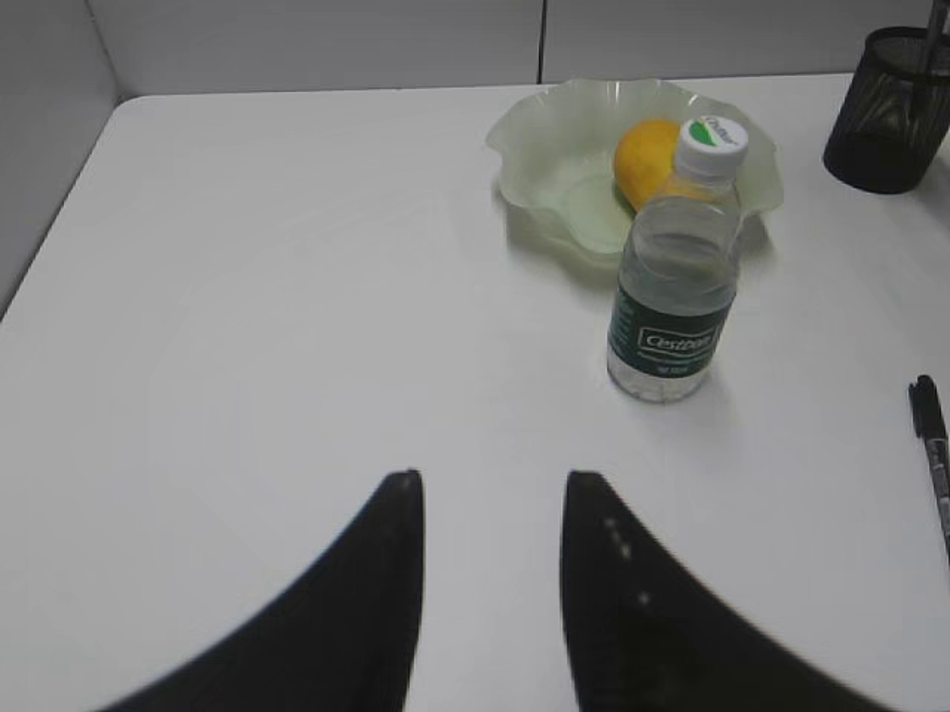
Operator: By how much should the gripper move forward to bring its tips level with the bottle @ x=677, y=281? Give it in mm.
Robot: About 255 millimetres.
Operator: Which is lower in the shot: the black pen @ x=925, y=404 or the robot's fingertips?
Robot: The robot's fingertips.
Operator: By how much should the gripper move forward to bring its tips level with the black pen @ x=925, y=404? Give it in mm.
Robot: About 288 millimetres.
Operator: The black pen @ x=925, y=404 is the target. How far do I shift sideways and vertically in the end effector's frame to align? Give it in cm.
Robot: Right 26.0 centimetres, then down 12.3 centimetres.
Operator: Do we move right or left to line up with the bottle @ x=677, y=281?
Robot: Right.
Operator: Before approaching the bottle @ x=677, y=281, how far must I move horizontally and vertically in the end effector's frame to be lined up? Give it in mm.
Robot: Right 99 millimetres, then down 38 millimetres.
